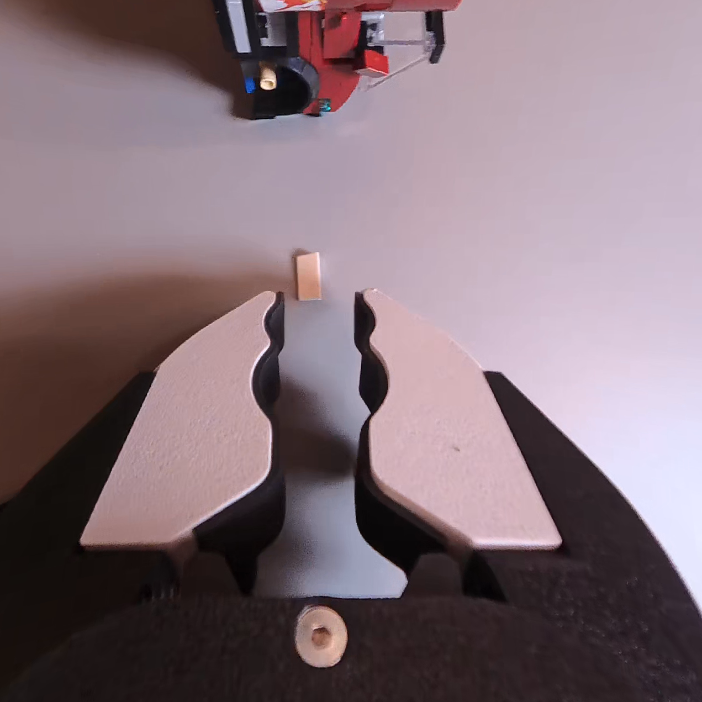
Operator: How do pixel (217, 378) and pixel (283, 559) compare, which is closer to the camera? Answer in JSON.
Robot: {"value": "pixel (217, 378)"}
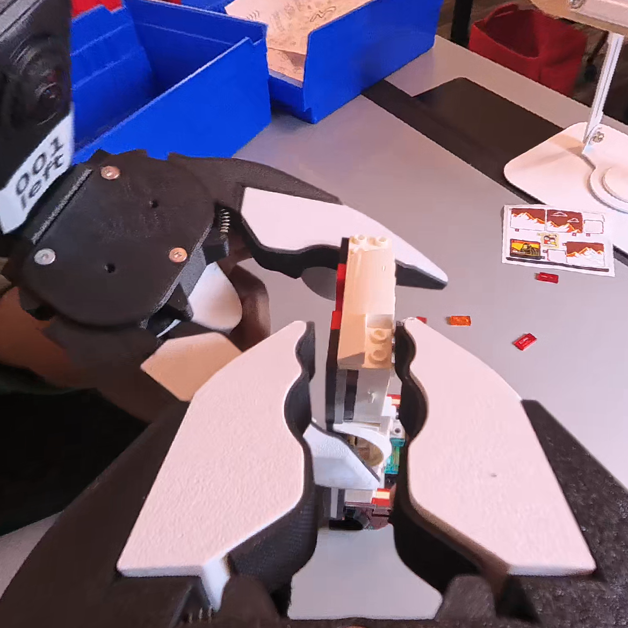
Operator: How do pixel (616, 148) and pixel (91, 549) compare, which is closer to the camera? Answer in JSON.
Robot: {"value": "pixel (91, 549)"}
